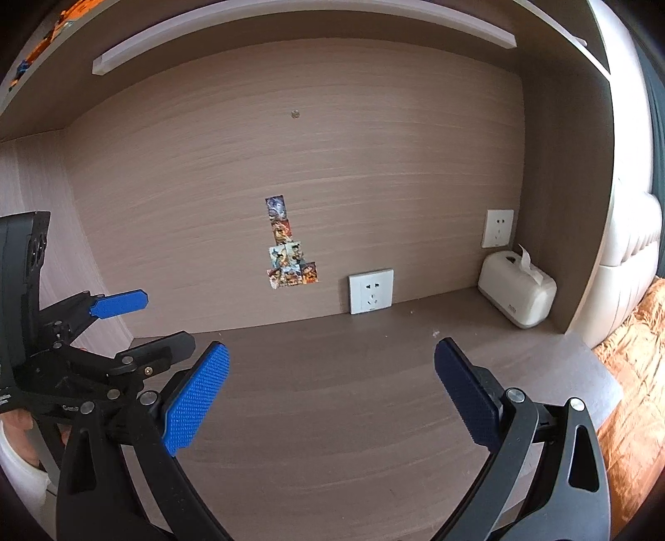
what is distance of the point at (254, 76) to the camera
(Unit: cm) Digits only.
28
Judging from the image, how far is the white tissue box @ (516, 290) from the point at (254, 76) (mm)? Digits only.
577
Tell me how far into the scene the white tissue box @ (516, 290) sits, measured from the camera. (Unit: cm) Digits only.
39
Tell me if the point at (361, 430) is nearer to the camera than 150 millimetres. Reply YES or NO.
NO
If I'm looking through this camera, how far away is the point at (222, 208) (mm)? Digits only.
370
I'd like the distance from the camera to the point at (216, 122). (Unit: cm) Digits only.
30
